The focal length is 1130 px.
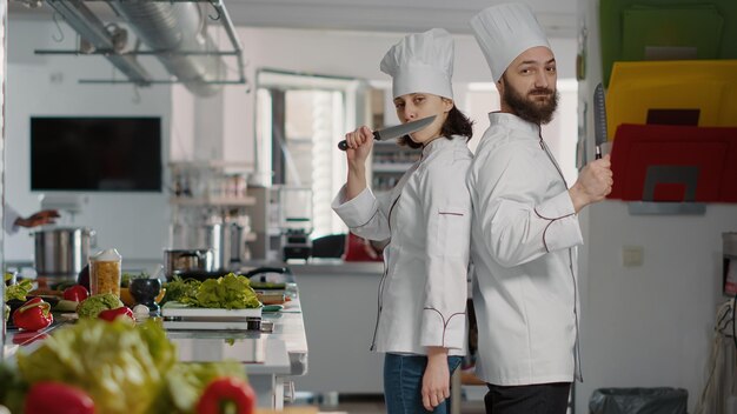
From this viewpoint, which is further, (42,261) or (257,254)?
(257,254)

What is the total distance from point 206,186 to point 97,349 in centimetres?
809

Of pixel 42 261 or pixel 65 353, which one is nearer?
pixel 65 353

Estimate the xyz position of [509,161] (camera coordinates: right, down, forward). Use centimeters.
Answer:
(30, -10, 241)

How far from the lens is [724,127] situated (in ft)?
15.6

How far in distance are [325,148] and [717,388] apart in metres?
6.60

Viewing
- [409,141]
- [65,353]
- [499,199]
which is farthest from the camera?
[409,141]

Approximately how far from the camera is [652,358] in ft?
16.6

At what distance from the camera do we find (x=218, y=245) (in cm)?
608

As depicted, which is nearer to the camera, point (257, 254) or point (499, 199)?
point (499, 199)

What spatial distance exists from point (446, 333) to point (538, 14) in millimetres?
4618

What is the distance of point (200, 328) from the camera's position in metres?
2.66

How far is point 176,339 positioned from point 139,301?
0.97 meters

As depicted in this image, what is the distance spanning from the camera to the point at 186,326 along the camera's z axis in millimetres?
2648

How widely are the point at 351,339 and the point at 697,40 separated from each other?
2651 millimetres

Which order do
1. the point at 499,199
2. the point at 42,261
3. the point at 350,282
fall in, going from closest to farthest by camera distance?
the point at 499,199
the point at 42,261
the point at 350,282

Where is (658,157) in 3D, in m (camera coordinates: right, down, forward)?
(1.24, -0.21, 4.82)

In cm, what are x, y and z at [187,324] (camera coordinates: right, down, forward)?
(-43, 28, 266)

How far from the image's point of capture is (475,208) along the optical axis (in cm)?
248

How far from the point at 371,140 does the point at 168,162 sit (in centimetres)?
666

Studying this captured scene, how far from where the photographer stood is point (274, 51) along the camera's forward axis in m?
10.4

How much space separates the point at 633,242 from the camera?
5.06 metres

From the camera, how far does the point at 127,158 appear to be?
9125 mm
